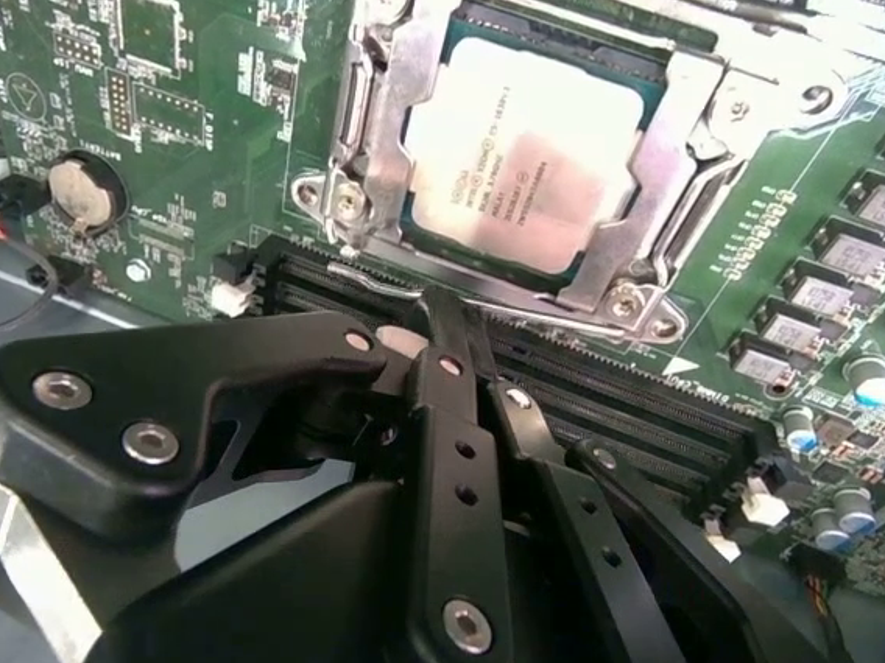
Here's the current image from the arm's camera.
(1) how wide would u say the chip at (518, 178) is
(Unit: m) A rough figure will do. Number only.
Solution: 0.05
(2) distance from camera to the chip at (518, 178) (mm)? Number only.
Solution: 132
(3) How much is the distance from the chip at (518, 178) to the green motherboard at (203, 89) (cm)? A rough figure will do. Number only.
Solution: 8
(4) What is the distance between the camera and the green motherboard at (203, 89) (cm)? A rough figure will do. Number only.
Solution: 15
